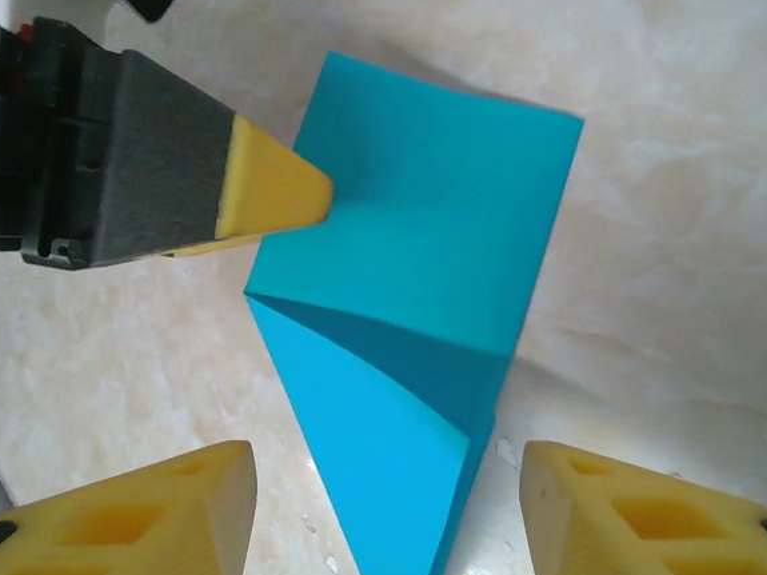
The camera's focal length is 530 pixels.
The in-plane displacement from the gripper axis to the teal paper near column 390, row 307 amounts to 1 mm to the right and 26 mm down.
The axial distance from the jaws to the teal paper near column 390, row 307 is 103 mm.
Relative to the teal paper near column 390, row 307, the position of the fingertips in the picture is lower.
